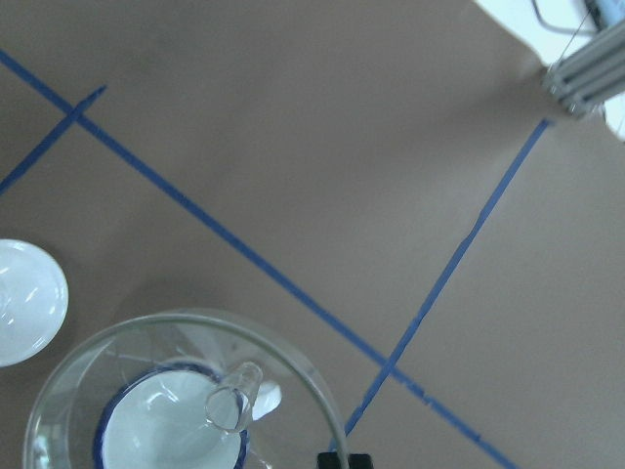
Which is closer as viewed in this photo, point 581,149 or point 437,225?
point 437,225

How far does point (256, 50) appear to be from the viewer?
478mm

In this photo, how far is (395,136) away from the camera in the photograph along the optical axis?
19.62 inches

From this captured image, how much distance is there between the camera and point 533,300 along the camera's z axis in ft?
1.664

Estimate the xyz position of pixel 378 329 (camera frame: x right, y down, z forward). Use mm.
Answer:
(68, 96, 467)

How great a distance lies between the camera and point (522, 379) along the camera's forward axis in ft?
1.618

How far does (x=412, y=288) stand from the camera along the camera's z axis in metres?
0.480

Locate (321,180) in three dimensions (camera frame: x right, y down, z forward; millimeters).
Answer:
(10, -59, 475)

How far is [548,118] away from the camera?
539 mm

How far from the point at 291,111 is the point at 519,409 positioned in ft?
1.319

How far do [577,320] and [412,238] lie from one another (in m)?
0.218

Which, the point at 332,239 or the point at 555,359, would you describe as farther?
the point at 555,359

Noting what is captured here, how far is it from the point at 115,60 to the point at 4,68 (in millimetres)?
101

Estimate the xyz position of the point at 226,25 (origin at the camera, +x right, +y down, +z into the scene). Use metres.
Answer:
(-0.091, -0.221, 0.475)

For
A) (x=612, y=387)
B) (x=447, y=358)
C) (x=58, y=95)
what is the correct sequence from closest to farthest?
1. (x=58, y=95)
2. (x=447, y=358)
3. (x=612, y=387)

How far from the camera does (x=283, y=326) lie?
1.469ft

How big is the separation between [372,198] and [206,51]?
0.230m

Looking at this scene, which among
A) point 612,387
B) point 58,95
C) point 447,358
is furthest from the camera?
point 612,387

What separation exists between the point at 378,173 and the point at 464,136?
11.4 centimetres

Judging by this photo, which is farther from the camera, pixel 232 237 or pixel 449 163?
pixel 449 163

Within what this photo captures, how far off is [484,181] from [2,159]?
491 mm

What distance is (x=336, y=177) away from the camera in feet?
1.571

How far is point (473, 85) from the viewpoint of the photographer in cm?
52.5
